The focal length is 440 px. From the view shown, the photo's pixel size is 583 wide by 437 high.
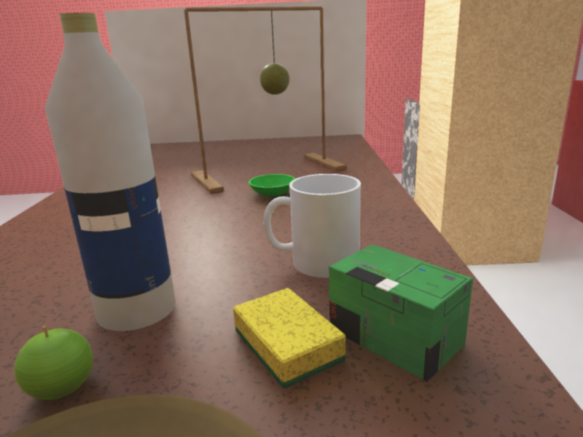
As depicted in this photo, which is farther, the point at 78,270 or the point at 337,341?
the point at 78,270

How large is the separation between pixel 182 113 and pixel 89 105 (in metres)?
1.060

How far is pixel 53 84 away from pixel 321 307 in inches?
13.66

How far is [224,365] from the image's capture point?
412 mm

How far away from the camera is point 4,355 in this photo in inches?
17.36

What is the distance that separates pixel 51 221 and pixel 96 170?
466 mm

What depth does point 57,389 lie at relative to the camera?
36.1cm

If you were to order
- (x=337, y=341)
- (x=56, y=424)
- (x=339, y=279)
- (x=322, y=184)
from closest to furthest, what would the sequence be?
1. (x=56, y=424)
2. (x=337, y=341)
3. (x=339, y=279)
4. (x=322, y=184)

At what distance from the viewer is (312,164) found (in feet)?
3.573

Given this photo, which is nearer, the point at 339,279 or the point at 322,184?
the point at 339,279

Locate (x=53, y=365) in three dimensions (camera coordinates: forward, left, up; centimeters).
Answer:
(35.7, 19.3, -11.9)

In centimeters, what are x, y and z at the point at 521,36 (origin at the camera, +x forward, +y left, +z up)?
(199.7, -104.4, 82.6)

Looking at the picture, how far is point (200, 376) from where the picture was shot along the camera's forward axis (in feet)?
1.307

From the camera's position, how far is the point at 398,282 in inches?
15.54

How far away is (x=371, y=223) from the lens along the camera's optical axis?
0.717 meters

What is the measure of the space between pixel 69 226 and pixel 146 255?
0.396m

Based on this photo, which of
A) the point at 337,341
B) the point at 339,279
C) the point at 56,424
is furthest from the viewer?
the point at 339,279

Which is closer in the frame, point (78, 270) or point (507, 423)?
point (507, 423)

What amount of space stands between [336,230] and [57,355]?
318 mm

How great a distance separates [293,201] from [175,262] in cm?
19.8

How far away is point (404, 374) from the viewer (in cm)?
38.9

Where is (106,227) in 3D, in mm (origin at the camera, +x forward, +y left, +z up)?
(427, 179, -9)

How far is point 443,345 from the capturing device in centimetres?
38.5
